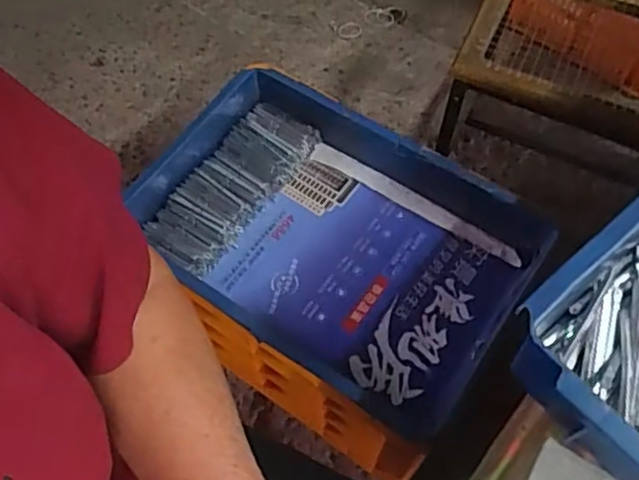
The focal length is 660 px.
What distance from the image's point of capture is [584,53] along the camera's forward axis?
1.26 m

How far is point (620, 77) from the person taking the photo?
1.19 m

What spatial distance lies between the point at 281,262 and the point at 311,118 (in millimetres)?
180

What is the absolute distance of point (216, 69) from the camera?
46.40 inches

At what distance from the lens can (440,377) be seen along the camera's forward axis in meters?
0.70

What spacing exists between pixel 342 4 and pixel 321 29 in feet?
0.26

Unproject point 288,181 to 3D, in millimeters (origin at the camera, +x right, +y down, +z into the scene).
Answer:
(-37, -71, 791)

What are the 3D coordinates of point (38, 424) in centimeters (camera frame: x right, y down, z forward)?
(-10.8, 7.1, 24.9)

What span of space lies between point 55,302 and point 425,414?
0.46 meters

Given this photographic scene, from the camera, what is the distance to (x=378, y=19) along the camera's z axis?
1.25 m

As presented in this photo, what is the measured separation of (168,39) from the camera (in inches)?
47.55

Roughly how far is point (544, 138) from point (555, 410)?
723mm

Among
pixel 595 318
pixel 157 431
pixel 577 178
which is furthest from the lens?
pixel 577 178

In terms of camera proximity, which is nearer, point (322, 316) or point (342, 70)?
point (322, 316)

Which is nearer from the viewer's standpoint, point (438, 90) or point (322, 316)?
point (322, 316)

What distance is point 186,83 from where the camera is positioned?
1.16 m

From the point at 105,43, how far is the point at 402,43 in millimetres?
539

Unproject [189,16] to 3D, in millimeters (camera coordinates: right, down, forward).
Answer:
(-240, -413, 1201)

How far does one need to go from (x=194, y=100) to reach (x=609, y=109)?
0.66 m

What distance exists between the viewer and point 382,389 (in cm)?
69.9

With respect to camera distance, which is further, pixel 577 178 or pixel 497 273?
pixel 577 178

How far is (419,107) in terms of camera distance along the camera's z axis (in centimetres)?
116.3

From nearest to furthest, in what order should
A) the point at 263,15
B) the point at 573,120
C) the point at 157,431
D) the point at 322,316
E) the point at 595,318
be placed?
the point at 157,431 → the point at 595,318 → the point at 322,316 → the point at 573,120 → the point at 263,15
